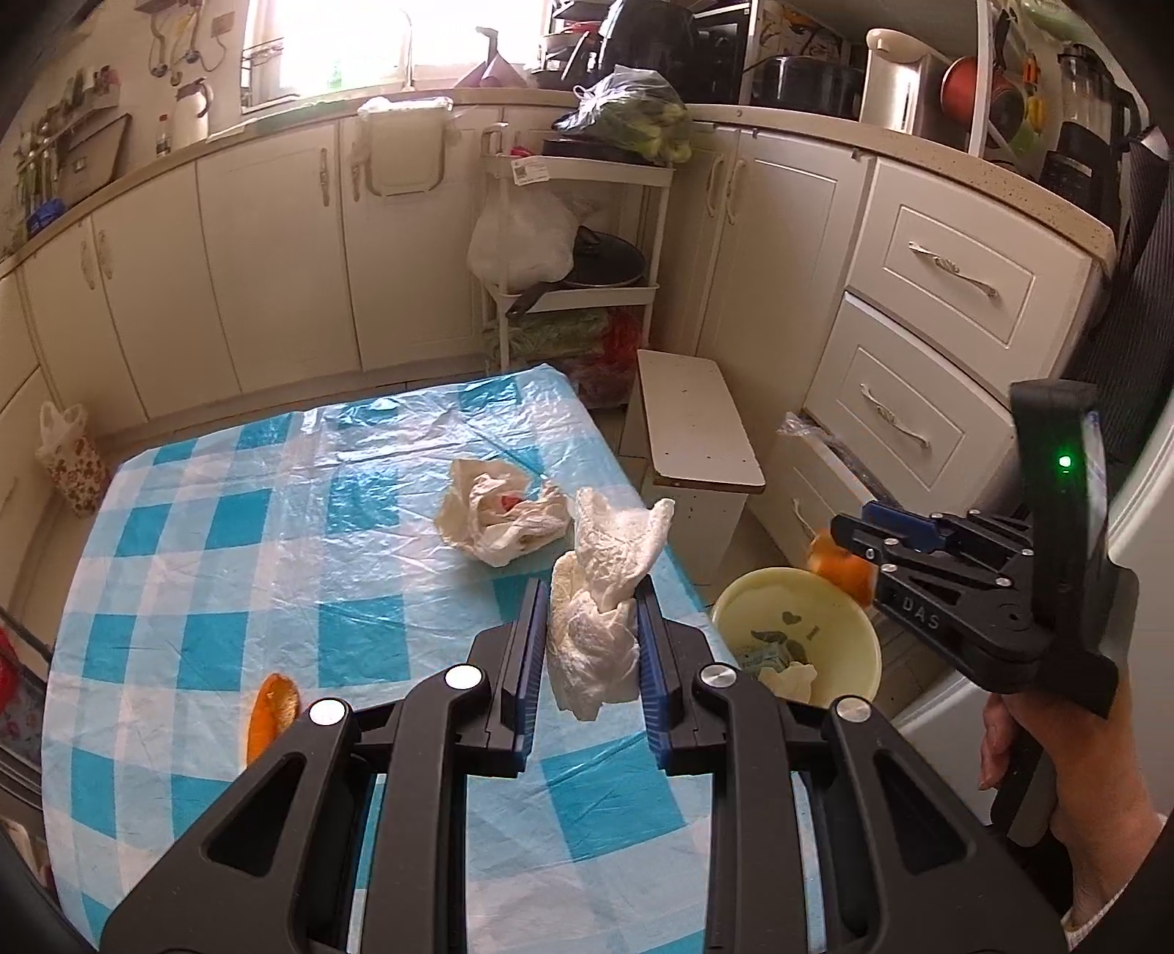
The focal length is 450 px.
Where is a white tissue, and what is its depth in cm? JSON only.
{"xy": [483, 525], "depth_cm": 25.6}
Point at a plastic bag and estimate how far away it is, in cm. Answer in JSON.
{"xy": [536, 243], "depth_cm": 76.1}
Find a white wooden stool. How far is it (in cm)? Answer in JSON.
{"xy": [682, 422], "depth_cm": 70.3}
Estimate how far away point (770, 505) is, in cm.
76.0
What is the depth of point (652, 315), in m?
1.08
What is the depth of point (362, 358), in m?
1.05
